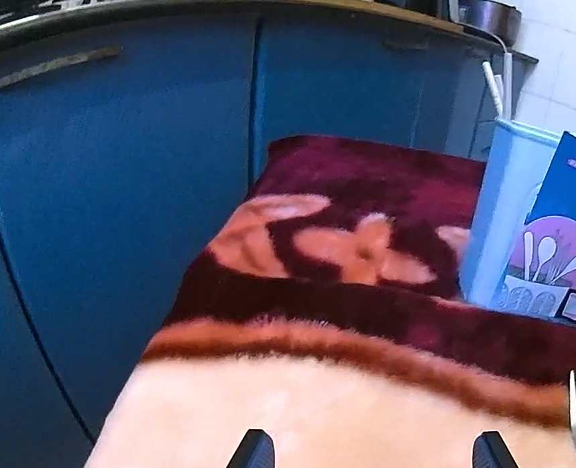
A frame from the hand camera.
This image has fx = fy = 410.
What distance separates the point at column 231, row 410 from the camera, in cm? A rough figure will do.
17 centimeters

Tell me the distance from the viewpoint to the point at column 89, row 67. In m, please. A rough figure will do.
0.40 meters

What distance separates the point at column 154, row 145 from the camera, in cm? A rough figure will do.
51 centimeters

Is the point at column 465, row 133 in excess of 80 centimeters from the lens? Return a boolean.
true

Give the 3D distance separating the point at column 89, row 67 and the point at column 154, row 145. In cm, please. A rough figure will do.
14 centimeters

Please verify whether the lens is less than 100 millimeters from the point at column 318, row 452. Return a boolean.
false

